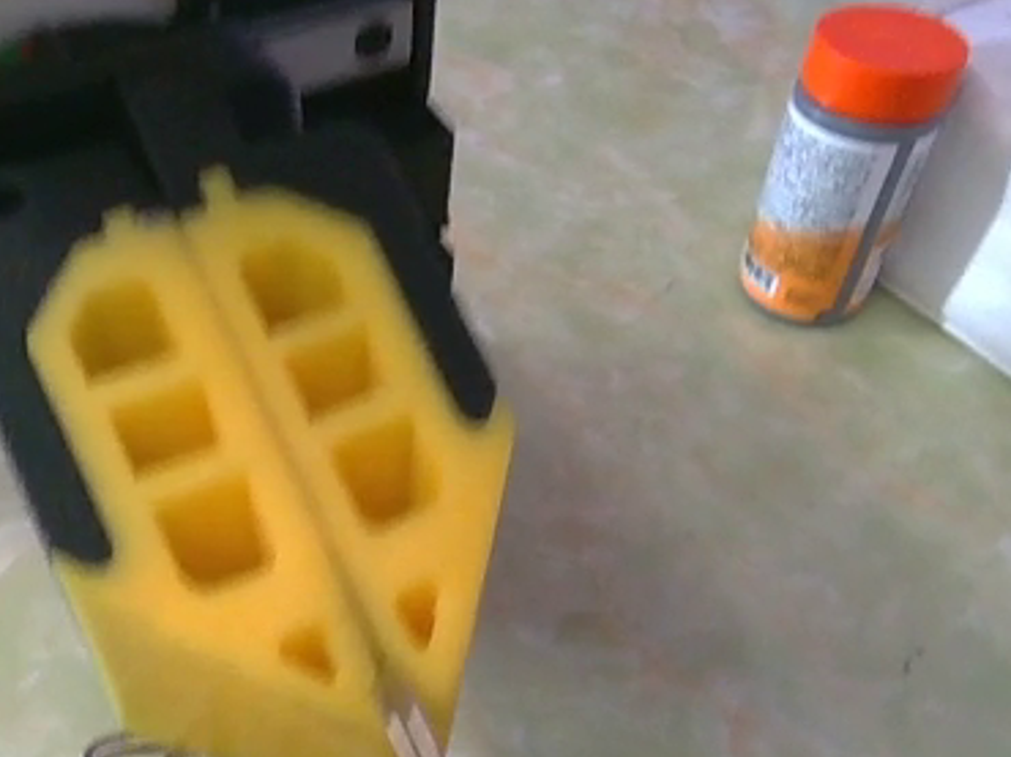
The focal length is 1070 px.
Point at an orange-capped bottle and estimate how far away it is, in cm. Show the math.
Pixel: (886, 64)
Endpoints: (777, 140), (912, 185)
Size in pixels = √((912 − 777)² + (185 − 140)²) = 142 px
True size ≈ 5.0 cm
Depth = focal length × true size ÷ size in pixels = 1070 × 5.0 ÷ 142 = 37.7 cm
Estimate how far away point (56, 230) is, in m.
0.12
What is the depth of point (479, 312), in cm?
44.2
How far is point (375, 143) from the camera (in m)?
0.12
